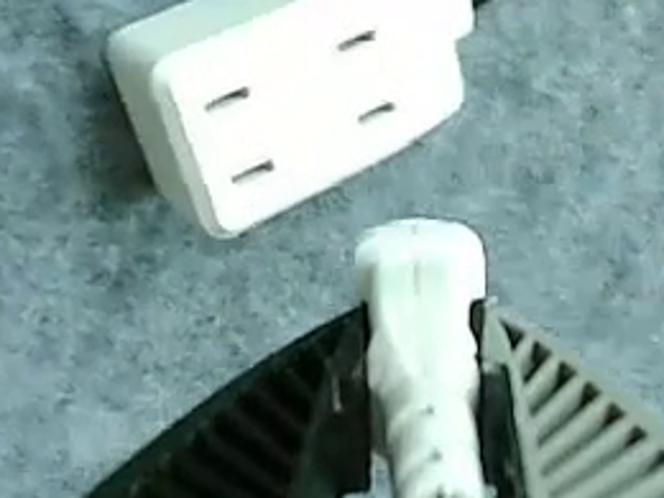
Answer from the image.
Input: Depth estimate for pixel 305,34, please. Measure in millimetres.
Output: About 175 millimetres
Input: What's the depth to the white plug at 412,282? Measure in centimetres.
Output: About 13 centimetres
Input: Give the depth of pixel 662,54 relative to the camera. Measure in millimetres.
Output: About 257 millimetres
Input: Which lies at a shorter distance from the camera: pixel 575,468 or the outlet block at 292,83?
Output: Pixel 575,468
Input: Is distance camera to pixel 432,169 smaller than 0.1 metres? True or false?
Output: False
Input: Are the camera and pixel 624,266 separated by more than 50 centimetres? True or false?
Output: False
